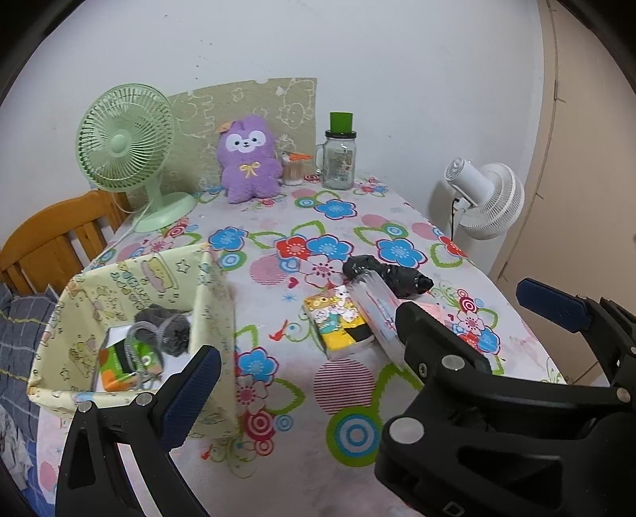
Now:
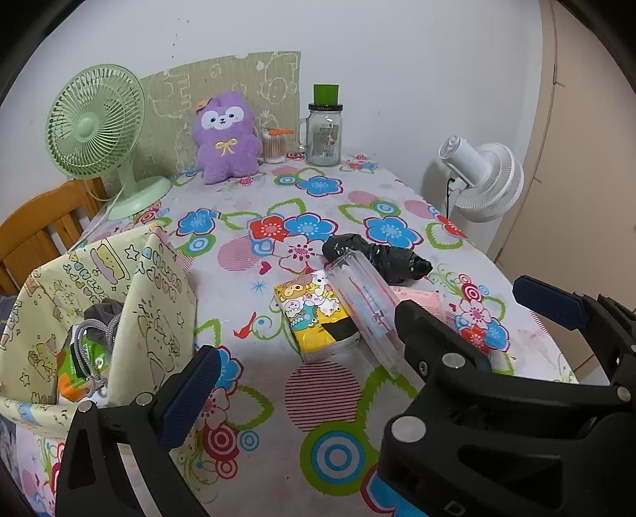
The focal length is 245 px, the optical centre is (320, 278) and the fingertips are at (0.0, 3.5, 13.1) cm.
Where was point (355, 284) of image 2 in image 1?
[371, 297]
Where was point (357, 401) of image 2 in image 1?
[372, 390]
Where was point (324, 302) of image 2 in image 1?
[346, 311]
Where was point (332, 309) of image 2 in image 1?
[352, 317]
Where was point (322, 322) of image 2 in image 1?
[345, 327]
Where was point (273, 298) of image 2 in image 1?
[301, 308]
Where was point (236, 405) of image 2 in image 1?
[273, 394]
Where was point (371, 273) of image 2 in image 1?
[383, 288]
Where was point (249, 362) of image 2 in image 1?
[283, 360]
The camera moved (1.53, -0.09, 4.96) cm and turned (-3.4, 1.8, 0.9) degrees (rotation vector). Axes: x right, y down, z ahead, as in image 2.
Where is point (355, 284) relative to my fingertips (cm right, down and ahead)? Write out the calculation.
In image 1: (371, 297)
Lens distortion: small
Corrected for the turn = (371, 297) rotated by (3.4, -1.8, -0.9) degrees = (363, 282)
Shift in x = 363 - 355 = 8 px, too small to triangulate
Depth by eye ≈ 18.8 cm
Right of the camera = (x - centre x) * depth / focal length = (355 - 320) * 18.8 / 245 = 2.7 cm
Down from the camera = (y - centre y) * depth / focal length = (284 - 278) * 18.8 / 245 = 0.5 cm
From the fingertips = (right, down, depth) - fingertips = (2.7, 0.5, 18.8) - (0.0, 3.5, 13.1) = (2.7, -3.0, 5.7) cm
Between the fingers? no
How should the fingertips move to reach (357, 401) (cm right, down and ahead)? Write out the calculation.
In image 1: (372, 390)
Lens distortion: large, but it has little effect on this depth
Corrected for the turn = (372, 390) rotated by (3.4, -1.8, -0.9) degrees = (364, 372)
Shift in y = 372 - 401 = -29 px
Pixels from centre = 372 - 278 = 94 px
Depth = (focal length * move down - pixels from centre * move ahead) / shift = (245 * (-0.09) - 94 * 4.96) / (-29) = (-22.05 - 466.24) / (-29) = -488.29 / (-29) = 16.8 cm
Right of the camera ≈ 2.8 cm
Down from the camera ≈ 9.3 cm
From the fingertips = (right, down, depth) - fingertips = (2.8, 9.3, 16.8) - (0.0, 3.5, 13.1) = (2.8, 5.8, 3.7) cm
Between the fingers? no
